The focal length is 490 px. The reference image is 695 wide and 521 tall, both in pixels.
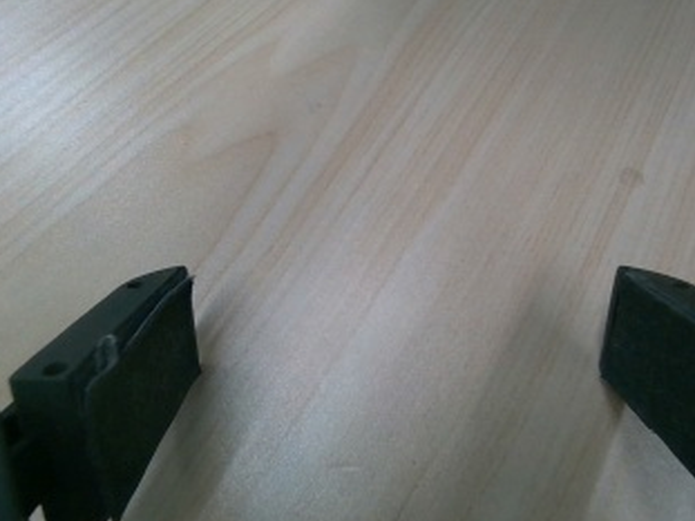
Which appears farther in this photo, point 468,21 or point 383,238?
point 468,21

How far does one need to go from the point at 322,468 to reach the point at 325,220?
5.6 centimetres

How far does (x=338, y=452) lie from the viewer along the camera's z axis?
0.094 meters

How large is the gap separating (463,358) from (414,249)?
0.091ft

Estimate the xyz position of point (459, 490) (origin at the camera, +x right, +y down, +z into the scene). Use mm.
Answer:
(21, 43, 90)

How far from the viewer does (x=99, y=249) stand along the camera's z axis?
115 millimetres

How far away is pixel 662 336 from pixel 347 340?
5.7 cm

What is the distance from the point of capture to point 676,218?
0.386ft

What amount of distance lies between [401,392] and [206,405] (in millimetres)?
39

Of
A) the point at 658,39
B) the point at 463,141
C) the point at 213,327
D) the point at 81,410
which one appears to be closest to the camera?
the point at 81,410

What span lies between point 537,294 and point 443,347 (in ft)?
0.083

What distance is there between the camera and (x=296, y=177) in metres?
0.124

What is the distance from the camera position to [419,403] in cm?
9.8

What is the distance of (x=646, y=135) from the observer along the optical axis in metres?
0.131

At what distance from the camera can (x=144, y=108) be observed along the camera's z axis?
13.6 centimetres

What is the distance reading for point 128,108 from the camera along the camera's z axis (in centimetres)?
13.6

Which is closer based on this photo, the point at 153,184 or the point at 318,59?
the point at 153,184

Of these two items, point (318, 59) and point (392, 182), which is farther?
point (318, 59)

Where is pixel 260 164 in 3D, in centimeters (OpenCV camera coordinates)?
(-2.3, -2.5, 12.6)

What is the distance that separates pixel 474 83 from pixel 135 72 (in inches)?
3.92

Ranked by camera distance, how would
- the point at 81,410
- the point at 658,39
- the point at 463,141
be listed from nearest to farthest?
the point at 81,410 < the point at 463,141 < the point at 658,39

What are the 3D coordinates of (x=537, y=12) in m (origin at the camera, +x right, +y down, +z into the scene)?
(0.062, -0.081, 0.156)

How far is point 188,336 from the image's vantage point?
0.283 feet
